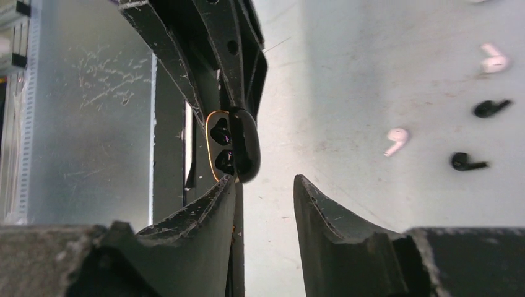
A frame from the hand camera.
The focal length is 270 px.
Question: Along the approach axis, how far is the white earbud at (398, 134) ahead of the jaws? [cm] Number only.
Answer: 10

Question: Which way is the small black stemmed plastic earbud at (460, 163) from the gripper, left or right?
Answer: right

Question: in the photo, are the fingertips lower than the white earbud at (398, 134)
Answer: yes

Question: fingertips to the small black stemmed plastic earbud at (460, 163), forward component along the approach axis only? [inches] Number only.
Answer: 3

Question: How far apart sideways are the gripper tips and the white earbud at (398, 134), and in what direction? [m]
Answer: 0.14 to the right

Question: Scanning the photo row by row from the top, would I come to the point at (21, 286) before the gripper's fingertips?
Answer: no

